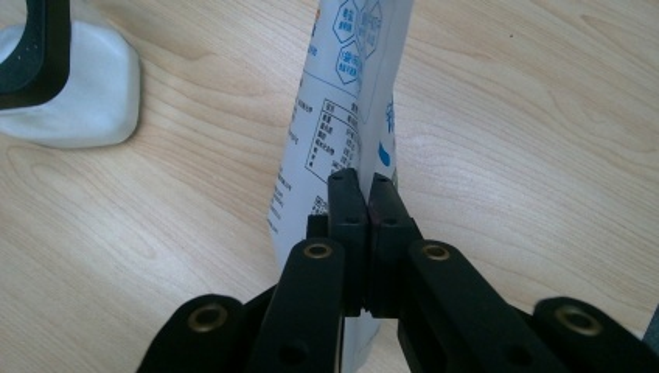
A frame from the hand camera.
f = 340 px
- camera depth of the pouch: 4.9 inches.
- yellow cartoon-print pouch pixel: Not found.
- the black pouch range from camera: No black pouch visible.
